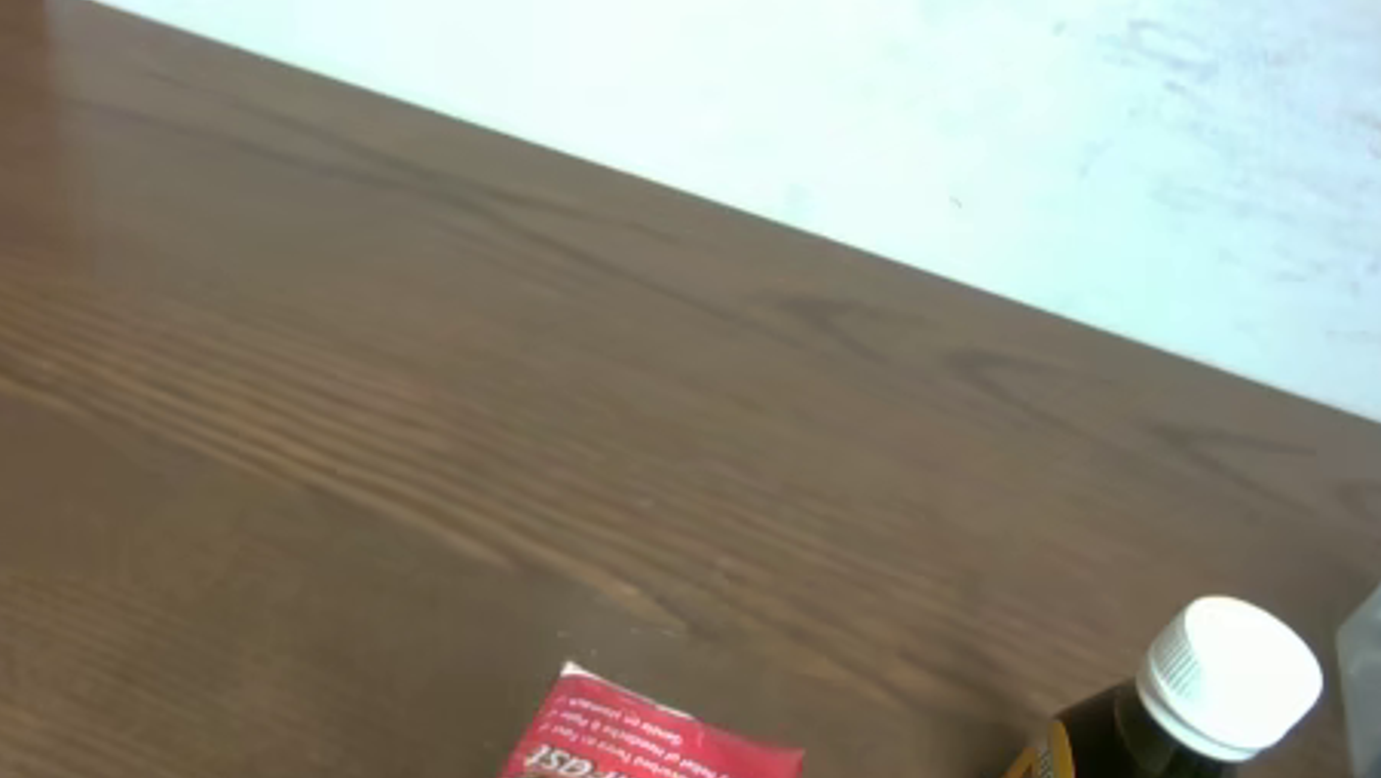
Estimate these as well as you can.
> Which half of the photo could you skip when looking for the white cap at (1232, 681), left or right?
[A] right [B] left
B
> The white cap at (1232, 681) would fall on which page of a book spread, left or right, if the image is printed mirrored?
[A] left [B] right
A
